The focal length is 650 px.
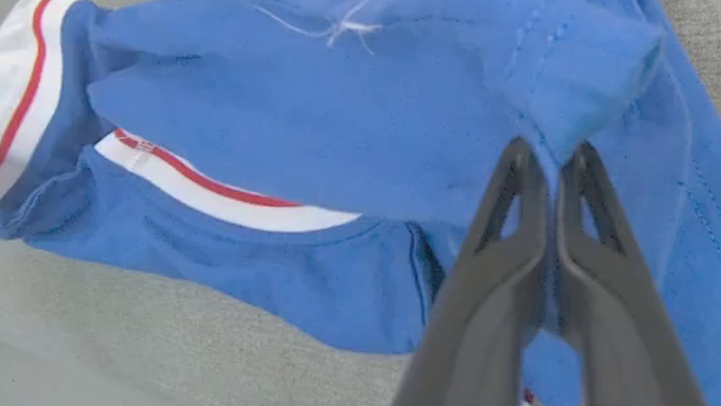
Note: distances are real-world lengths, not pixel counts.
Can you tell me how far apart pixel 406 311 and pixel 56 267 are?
0.285m

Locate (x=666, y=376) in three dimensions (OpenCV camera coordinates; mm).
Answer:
(29, 17, 61)

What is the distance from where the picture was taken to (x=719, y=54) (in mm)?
172

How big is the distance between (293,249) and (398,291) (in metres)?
0.058

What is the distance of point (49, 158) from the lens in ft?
1.115

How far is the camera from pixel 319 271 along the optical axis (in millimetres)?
261

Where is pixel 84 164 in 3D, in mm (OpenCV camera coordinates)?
(-126, -20, 346)

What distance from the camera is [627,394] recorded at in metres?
0.063

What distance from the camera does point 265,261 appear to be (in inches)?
10.97

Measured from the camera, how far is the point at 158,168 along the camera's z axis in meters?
0.314

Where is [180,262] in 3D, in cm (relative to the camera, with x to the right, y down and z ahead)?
(-7.2, 2.3, 30.4)

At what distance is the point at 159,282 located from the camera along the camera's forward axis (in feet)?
1.220

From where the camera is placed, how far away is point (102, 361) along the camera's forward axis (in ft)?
1.349

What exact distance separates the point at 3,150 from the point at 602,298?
32.5cm

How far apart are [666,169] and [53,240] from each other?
29.5cm

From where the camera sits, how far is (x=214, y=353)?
1.134 ft
